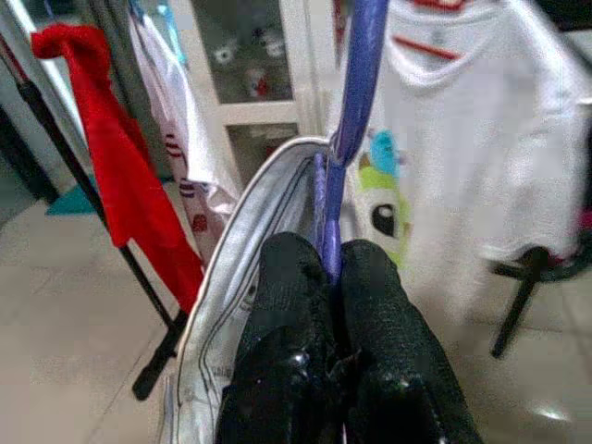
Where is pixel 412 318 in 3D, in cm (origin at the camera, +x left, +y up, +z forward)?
(-2.0, -1.8, 6.6)

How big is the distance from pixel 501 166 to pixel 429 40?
18.2cm

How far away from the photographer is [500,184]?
457mm

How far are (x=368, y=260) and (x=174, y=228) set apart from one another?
57.9cm

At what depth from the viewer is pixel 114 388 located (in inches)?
36.27

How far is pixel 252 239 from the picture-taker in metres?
0.171

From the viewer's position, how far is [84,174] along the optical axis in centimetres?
71.3

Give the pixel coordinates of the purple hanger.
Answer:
(356, 111)

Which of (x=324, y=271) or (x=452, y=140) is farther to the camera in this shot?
(x=452, y=140)

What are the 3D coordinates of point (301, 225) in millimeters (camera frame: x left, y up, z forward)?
(-2, -4, 175)

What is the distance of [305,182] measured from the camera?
167 mm

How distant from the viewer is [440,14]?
1.441 ft

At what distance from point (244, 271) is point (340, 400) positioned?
0.118 meters

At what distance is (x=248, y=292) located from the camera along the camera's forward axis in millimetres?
181

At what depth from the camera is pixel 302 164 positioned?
16.0cm

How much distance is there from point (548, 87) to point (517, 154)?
0.080 m

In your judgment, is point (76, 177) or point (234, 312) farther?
point (76, 177)

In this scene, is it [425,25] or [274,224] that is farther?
[425,25]
